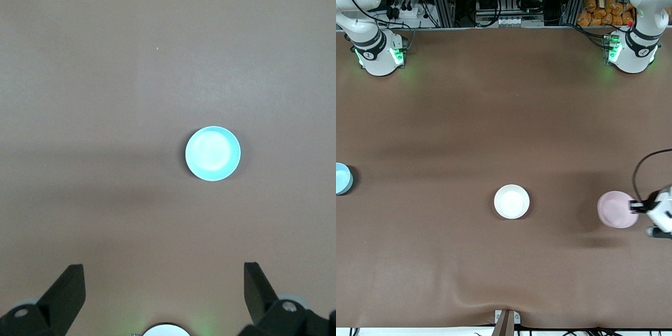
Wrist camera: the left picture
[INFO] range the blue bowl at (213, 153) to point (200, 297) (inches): 15.3
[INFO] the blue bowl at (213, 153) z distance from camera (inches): 24.7
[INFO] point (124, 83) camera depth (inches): 23.9
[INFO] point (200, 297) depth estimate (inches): 28.1
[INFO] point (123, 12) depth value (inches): 22.7
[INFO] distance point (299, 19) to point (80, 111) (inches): 20.4
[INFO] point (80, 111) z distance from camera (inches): 24.6
